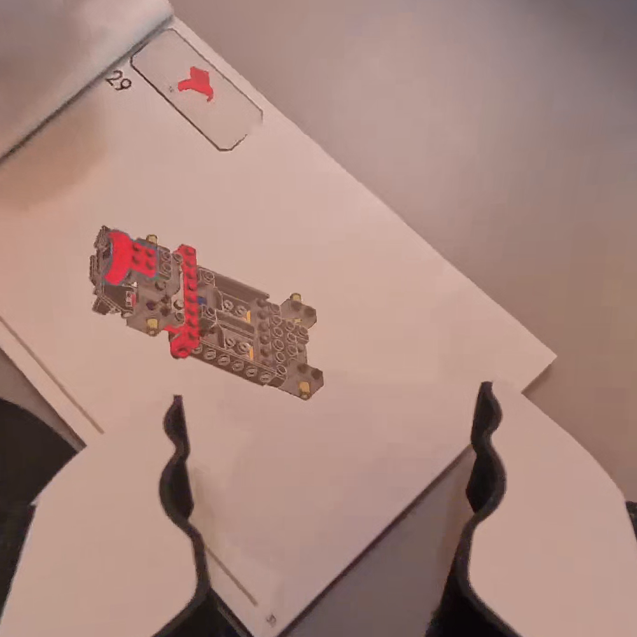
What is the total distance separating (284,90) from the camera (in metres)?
0.208

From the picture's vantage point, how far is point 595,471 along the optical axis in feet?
0.291

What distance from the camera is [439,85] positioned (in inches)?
7.99

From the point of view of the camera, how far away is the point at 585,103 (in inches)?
7.68

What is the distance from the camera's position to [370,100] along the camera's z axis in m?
0.203

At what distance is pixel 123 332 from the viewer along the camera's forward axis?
179mm

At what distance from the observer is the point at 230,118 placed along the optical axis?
0.205 metres

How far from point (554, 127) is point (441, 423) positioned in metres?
0.112

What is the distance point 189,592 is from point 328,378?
0.104 meters

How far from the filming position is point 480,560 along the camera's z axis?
7.0 cm

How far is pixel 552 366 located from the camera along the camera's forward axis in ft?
0.532

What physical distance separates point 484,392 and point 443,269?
0.226ft

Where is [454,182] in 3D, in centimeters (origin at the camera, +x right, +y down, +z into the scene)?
(4.8, -4.3, 18.8)

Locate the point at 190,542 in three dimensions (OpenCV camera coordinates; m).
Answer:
(-0.020, 0.036, 0.075)

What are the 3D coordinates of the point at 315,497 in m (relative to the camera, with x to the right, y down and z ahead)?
(0.000, 0.058, 0.153)
